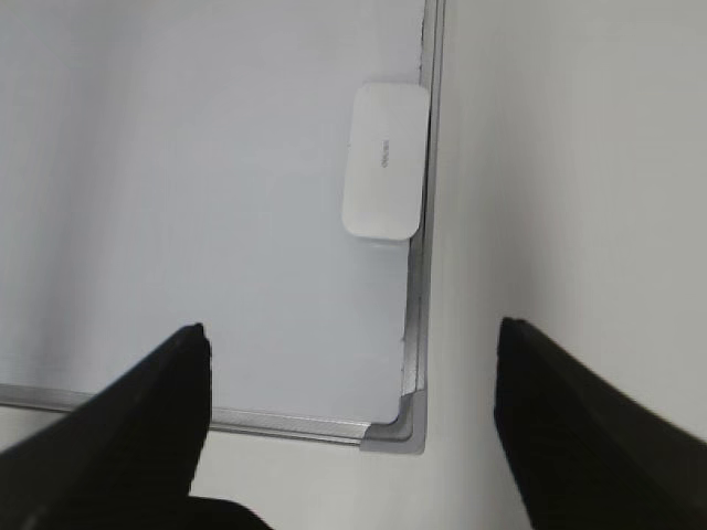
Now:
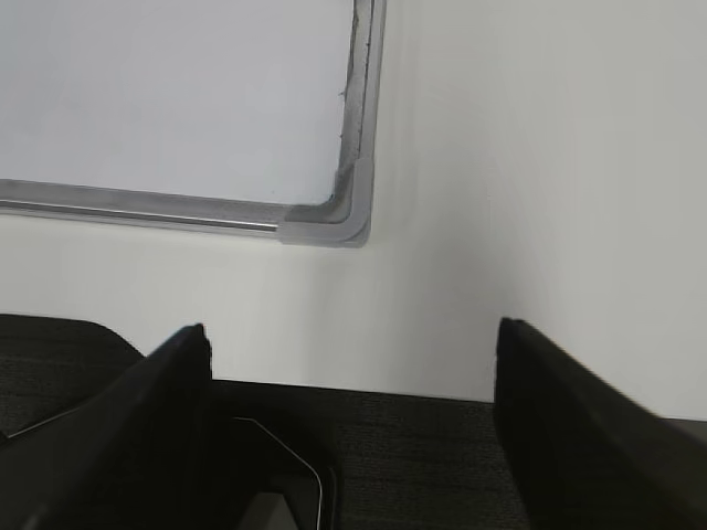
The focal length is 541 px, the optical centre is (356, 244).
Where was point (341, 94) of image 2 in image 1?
[401, 340]
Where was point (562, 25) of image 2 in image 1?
[566, 278]
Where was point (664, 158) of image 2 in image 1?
[645, 388]
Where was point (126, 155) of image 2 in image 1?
[251, 383]
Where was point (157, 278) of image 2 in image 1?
[276, 477]
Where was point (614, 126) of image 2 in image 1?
[607, 361]
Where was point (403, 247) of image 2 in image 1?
[450, 456]
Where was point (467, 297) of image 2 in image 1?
[499, 496]
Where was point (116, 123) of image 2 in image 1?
[243, 358]
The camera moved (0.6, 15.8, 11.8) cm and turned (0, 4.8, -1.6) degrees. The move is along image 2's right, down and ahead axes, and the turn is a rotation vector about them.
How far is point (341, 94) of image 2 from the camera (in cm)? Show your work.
Match in image 1: (401, 340)
Lens distortion: small
Corrected for the turn = (401, 340) rotated by (0, -4.8, 1.6) degrees = (353, 340)
Parallax in y = 340 - 94 = 246 px
Pixels from centre = 340 - 244 = 96 px
Depth = (focal length * move down - pixels from centre * move ahead) / parallax = (541 * 15.8 - 96 * 11.8) / 246 = (8547.8 - 1132.8) / 246 = 7415 / 246 = 30.1 cm
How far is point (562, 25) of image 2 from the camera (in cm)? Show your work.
Match in image 1: (566, 278)
Lens distortion: small
Corrected for the turn = (566, 278) rotated by (0, -4.8, 1.6) degrees = (514, 282)
Parallax in y = 282 - 25 = 257 px
Pixels from centre = 282 - 244 = 38 px
Depth = (focal length * move down - pixels from centre * move ahead) / parallax = (541 * 15.8 - 38 * 11.8) / 257 = (8547.8 - 448.4) / 257 = 8099.4 / 257 = 31.5 cm
